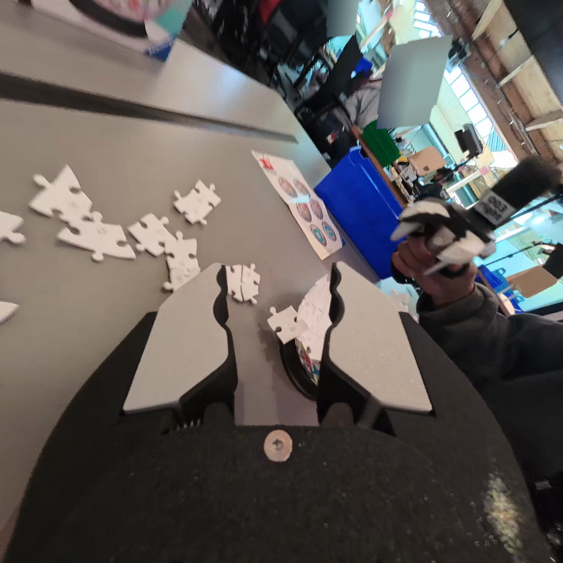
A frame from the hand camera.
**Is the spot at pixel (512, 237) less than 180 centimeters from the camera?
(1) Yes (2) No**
2

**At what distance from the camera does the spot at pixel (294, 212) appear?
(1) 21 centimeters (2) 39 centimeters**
2

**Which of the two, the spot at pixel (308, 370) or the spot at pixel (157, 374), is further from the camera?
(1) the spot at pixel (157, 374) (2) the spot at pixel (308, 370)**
2

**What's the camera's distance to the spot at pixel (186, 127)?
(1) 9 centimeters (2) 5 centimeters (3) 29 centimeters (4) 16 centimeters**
3

